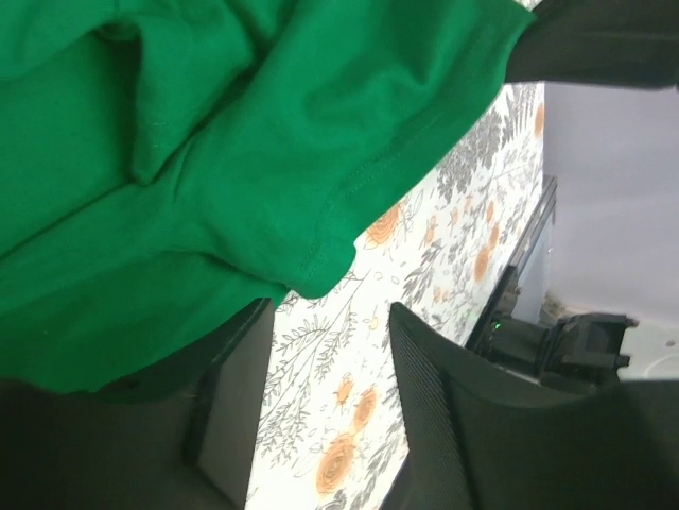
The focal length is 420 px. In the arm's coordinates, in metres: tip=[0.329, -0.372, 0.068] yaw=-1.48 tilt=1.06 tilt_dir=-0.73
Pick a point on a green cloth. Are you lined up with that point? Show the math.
Green cloth: pixel (204, 151)
Where the gripper would land, going straight down: (245, 286)
Offset right in the picture: about -0.027 m
Offset up in the picture: about 0.055 m
Picture right, in the arm's axes = (cos(yaw), sin(yaw)) = (cos(-1.48), sin(-1.48)) = (0.091, -0.996)
Picture up, in the arm's axes = (-sin(yaw), cos(yaw)) = (0.996, 0.091)
Move = offset right * picture right + offset up * picture up = -0.027 * (0.091, -0.996) + 0.055 * (0.996, 0.091) = (0.052, 0.032) m
Goal = tip + move = (0.329, -0.372) + (0.052, 0.032) = (0.381, -0.340) m
Length of the move = sqrt(0.052^2 + 0.032^2) = 0.061 m
Lined up (within 0.02 m)? 0.061 >= 0.02, so no
